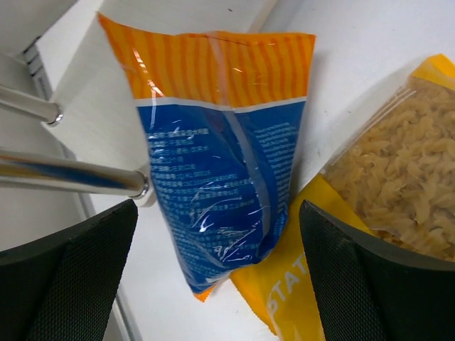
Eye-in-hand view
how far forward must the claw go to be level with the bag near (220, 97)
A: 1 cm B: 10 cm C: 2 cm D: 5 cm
B
